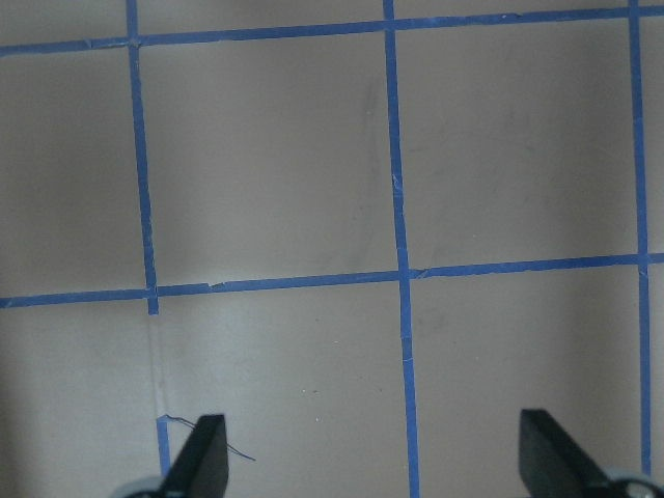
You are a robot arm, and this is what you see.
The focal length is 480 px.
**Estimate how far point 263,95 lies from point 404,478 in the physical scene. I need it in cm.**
40.3 centimeters

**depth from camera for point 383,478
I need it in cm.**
48.5 centimeters

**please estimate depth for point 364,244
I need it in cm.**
47.1 centimeters

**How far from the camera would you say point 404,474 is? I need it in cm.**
48.5 centimeters

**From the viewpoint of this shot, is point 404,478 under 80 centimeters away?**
yes

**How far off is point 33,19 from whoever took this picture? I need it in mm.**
451 millimeters

